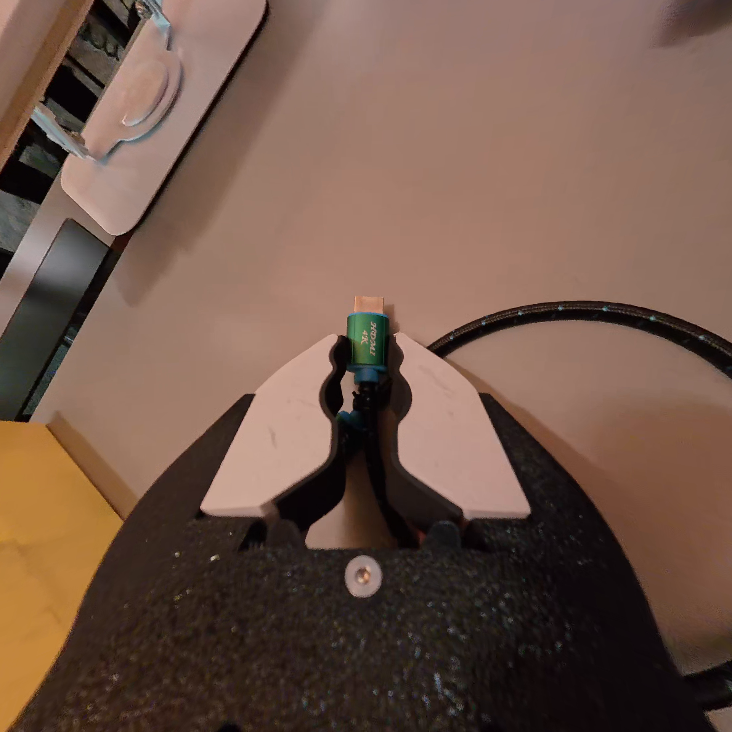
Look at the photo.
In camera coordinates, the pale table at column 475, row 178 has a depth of 14.9 centimeters.
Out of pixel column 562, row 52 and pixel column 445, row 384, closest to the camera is pixel column 445, row 384.
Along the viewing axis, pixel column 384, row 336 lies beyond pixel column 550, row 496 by 7.1 centimeters.
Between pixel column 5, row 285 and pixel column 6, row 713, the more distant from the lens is pixel column 5, row 285.
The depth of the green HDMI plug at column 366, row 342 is 13.2 centimeters.
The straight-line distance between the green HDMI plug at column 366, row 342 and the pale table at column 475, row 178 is 9.9 centimeters.
